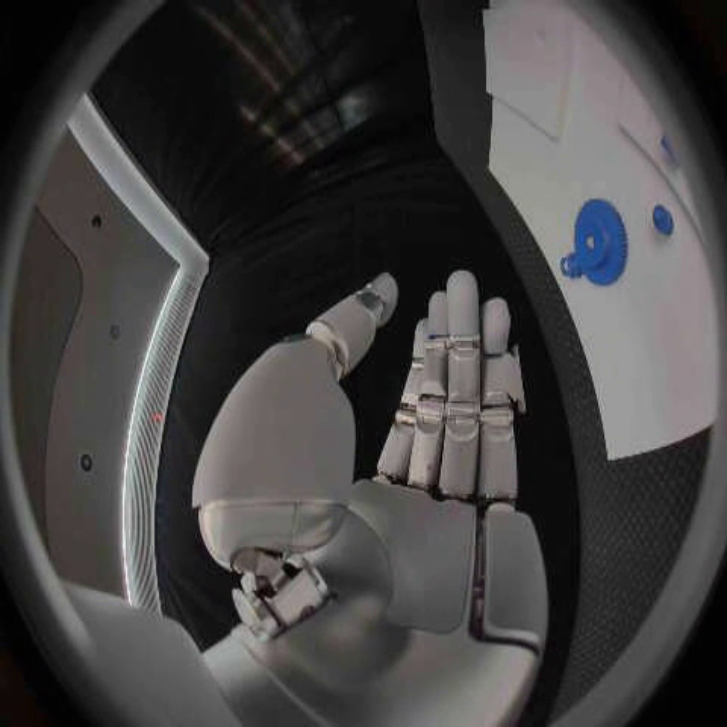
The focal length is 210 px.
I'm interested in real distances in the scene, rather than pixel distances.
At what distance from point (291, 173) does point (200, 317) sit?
39.88 inches

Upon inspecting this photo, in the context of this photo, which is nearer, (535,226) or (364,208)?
(535,226)

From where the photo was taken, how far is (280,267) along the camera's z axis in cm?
103.2

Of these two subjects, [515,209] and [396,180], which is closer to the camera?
[515,209]

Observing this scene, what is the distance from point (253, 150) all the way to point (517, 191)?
1379 mm

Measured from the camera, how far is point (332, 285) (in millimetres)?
862

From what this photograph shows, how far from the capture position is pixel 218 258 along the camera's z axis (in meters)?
1.381

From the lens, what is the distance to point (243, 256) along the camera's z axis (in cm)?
122.2

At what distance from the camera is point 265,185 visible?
1.079 metres

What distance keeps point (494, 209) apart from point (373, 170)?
3.584 feet

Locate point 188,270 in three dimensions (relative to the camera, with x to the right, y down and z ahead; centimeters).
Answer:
(-142.9, -60.0, 121.9)

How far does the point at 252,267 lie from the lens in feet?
3.706

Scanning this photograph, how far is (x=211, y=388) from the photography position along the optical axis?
0.913 m

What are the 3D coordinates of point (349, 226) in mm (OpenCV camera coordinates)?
(-87, -560, 959)

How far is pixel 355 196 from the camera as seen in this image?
1.024 metres

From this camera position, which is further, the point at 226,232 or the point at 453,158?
the point at 226,232

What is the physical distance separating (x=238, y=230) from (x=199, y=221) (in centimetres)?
34.7
